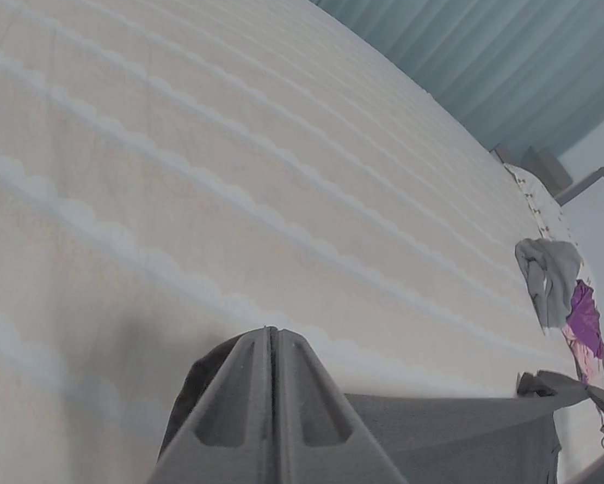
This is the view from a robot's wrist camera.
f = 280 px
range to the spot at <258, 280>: 19.2 centimeters
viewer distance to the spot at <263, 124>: 27.4 centimeters
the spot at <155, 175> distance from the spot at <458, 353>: 33.9 centimeters
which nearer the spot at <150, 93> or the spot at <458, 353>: the spot at <150, 93>
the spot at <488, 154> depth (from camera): 110.9 centimeters
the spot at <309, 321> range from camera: 20.1 centimeters
